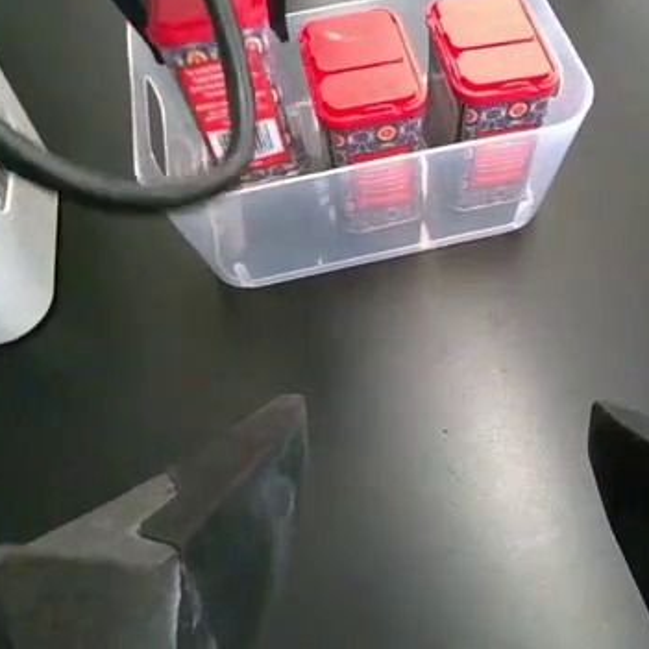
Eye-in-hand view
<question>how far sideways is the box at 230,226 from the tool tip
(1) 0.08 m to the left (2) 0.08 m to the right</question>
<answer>1</answer>
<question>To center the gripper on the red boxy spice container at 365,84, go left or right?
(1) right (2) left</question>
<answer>2</answer>
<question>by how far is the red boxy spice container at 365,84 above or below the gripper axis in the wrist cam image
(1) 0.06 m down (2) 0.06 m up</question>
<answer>2</answer>
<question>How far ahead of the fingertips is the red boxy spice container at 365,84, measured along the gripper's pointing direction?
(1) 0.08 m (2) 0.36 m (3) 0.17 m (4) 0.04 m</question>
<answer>3</answer>
